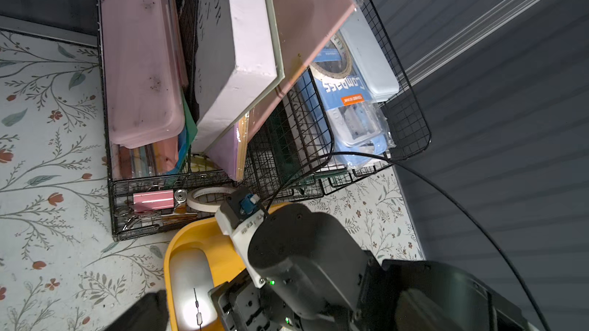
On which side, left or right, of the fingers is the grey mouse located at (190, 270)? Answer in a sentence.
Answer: In the photo, the grey mouse located at (190, 270) is found to the left of the gripper.
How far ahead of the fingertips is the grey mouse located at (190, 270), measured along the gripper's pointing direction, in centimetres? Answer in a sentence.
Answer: Measured along the approach axis, the fingertips are short of the grey mouse located at (190, 270) by 17.9cm.
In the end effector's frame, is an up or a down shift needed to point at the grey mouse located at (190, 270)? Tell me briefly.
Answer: You'd move down.
